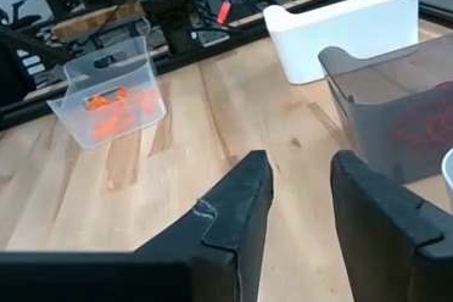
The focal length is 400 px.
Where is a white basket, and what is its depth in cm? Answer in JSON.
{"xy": [365, 24], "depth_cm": 48.6}
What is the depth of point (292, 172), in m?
0.369
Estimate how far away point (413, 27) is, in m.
0.492
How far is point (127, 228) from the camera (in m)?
0.364
